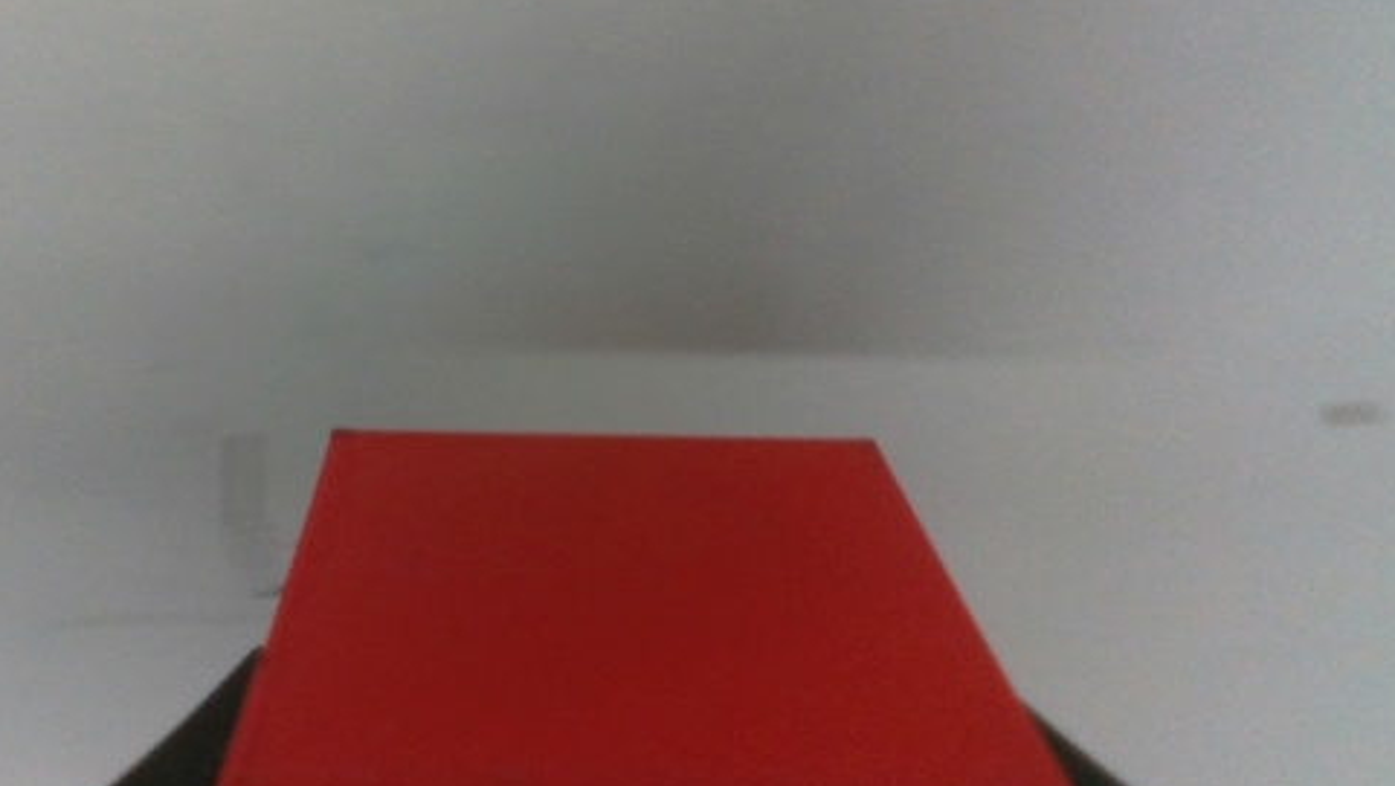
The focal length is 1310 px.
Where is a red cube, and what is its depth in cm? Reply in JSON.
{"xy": [630, 717], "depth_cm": 8.5}
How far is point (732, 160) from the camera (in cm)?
17.4
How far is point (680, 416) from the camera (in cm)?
18.2
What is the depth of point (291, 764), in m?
0.082
